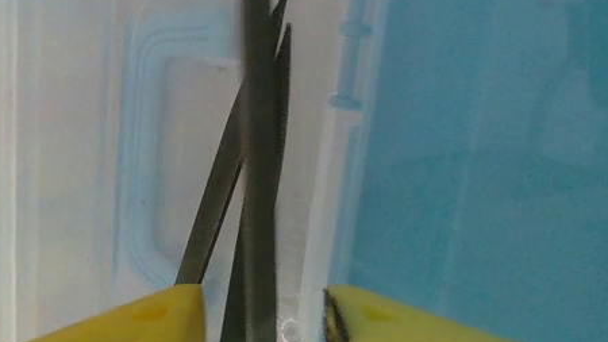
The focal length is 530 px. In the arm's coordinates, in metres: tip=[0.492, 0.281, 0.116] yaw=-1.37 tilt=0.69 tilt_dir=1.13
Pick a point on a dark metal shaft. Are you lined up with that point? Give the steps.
Dark metal shaft: at (258, 138)
Spot straight below the gripper: (422, 204)
Offset right in the picture ≈ -0.007 m
Offset up in the picture ≈ 0.029 m
Picture right, in the arm's axes = (cos(yaw), sin(yaw)) = (cos(-1.37), sin(-1.37)) = (0.199, -0.980)
Picture up, in the arm's axes = (-sin(yaw), cos(yaw)) = (0.980, 0.199)
Move = offset right * picture right + offset up * picture up = -0.007 * (0.199, -0.980) + 0.029 * (0.980, 0.199) = (0.027, 0.013) m
Target = tip + move = (0.492, 0.281) + (0.027, 0.013) = (0.519, 0.294) m
Length of the move = sqrt(0.027^2 + 0.013^2) = 0.030 m
Lined up (within 0.02 m)? 0.030 >= 0.02, so no
